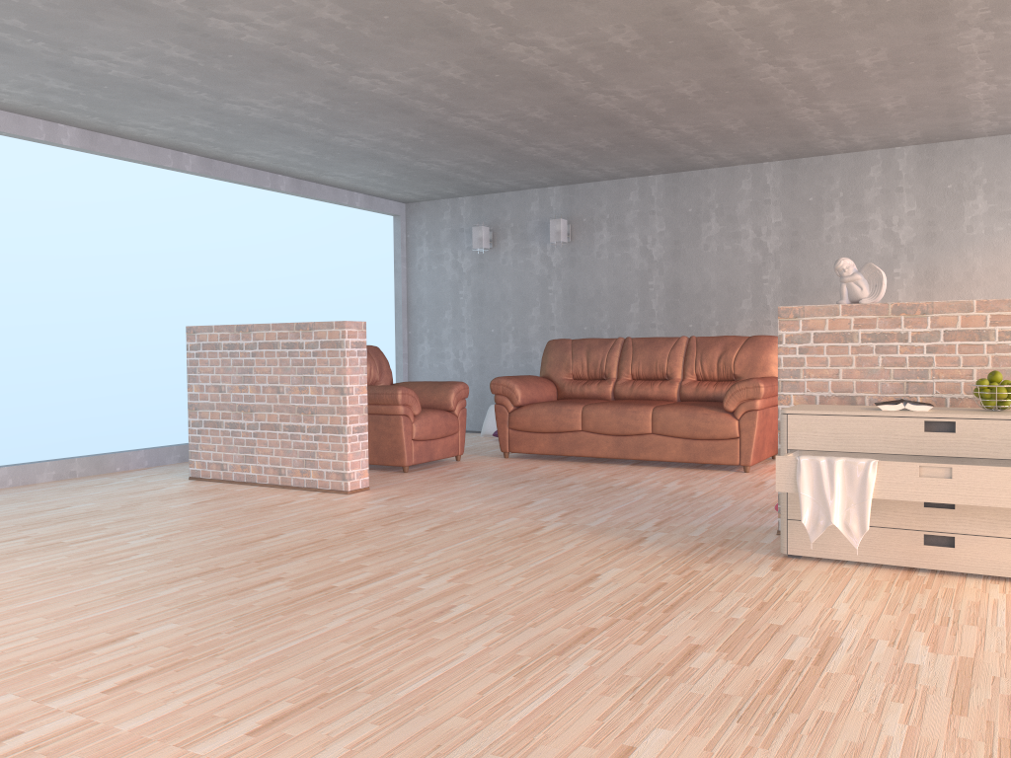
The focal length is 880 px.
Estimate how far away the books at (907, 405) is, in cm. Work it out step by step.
Endpoints: (875, 404), (932, 405)
Real size: about 22.6 cm
Apparent size = sqrt((932 - 875)^2 + (405 - 404)^2) = 57 px
Depth = focal length * real size / apparent size = 880 * 22.6 / 57 = 348.9 cm
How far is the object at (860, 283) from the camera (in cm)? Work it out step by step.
Endpoints: (839, 280), (887, 280)
Real size: about 21.3 cm
Apparent size = 887 - 839 = 48 px
Depth = focal length * real size / apparent size = 880 * 21.3 / 48 = 390.5 cm
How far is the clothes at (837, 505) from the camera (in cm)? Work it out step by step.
Endpoints: (855, 458), (855, 549)
Real size: about 34.6 cm
Apparent size = 549 - 458 = 91 px
Depth = focal length * real size / apparent size = 880 * 34.6 / 91 = 334.6 cm
